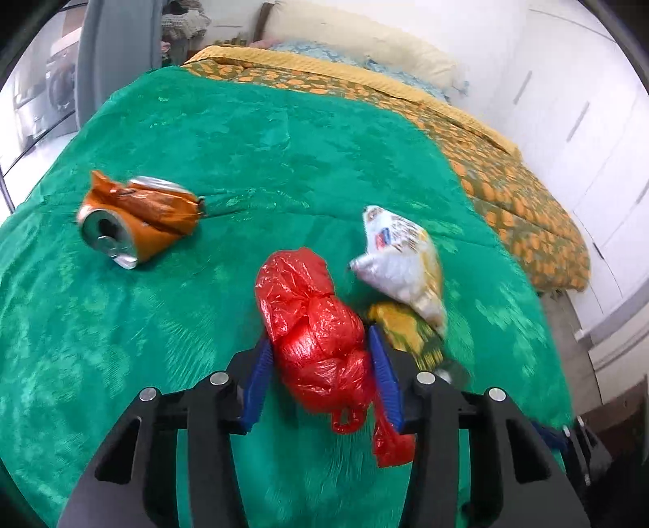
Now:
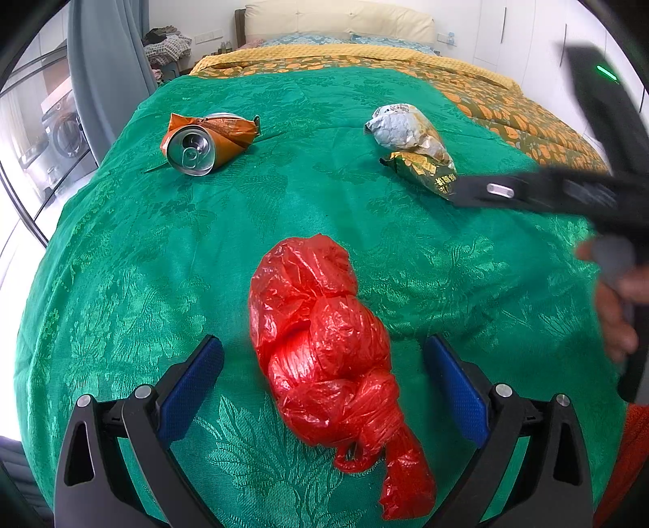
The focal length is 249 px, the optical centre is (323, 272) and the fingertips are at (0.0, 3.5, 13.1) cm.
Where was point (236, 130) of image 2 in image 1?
[170, 215]
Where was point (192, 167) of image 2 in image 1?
[113, 256]
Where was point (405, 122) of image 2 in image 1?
[407, 271]
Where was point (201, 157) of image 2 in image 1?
[122, 249]
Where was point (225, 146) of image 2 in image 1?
[152, 238]
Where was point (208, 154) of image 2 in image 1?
[129, 247]
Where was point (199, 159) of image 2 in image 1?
[120, 250]
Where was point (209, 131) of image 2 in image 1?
[129, 220]
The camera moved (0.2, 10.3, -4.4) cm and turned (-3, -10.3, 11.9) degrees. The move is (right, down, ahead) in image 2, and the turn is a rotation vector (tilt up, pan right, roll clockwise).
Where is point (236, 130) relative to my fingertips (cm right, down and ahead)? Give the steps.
Match in image 1: (170, 215)
Lens distortion: too large to triangulate
Depth ~ 18.9 cm
Right of the camera ~ -7.9 cm
Down from the camera ~ -12.7 cm
From the fingertips = (right, down, depth) - fingertips = (-7.9, -12.7, 18.9) - (0.0, 3.5, 13.1) = (-7.9, -16.2, 5.8) cm
Would closing now pinch that exact spot? no
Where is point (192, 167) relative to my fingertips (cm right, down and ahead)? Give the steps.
Match in image 1: (113, 256)
Lens distortion: too large to triangulate
Depth ~ 18.7 cm
Right of the camera ~ -11.8 cm
Down from the camera ~ -9.4 cm
From the fingertips = (right, down, depth) - fingertips = (-11.8, -9.4, 18.7) - (0.0, 3.5, 13.1) = (-11.8, -12.9, 5.6) cm
Would closing now pinch that exact spot? no
